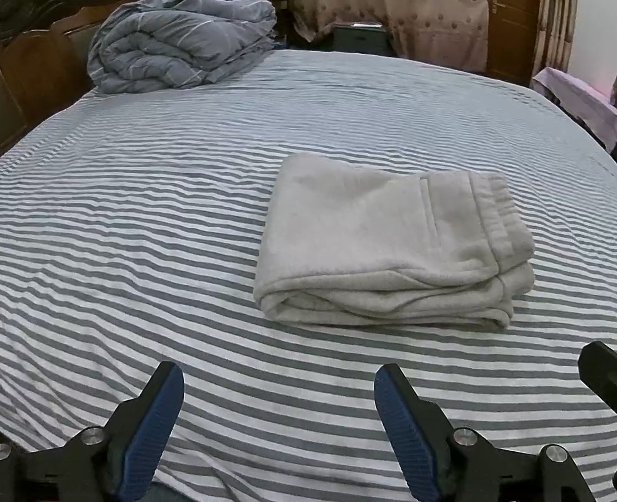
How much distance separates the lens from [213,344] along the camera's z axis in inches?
11.88

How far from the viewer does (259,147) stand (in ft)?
1.874

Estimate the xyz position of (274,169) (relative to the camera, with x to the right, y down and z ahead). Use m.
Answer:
(-0.051, -0.126, 0.515)

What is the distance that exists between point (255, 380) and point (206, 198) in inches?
10.98

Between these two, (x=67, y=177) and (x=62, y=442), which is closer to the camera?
(x=62, y=442)

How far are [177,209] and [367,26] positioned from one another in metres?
2.954

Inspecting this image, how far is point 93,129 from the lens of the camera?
701mm

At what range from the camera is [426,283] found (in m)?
0.302

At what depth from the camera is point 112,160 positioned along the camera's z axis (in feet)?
1.847

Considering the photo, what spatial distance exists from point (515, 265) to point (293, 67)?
1019 millimetres

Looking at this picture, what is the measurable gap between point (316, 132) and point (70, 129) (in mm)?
669

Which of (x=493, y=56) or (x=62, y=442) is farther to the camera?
(x=493, y=56)

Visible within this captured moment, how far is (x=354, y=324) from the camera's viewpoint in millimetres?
317

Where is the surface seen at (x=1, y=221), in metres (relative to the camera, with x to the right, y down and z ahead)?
(-0.558, -0.068, 0.439)

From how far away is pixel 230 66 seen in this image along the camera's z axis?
983mm

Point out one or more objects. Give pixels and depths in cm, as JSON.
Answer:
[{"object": "bundled blue-grey quilt", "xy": [181, 45], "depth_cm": 82.6}, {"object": "bed", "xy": [109, 234], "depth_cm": 40.8}, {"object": "pants", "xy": [393, 257], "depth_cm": 31.7}]

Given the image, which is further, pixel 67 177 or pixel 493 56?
pixel 493 56

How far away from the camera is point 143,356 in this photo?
28.8 centimetres
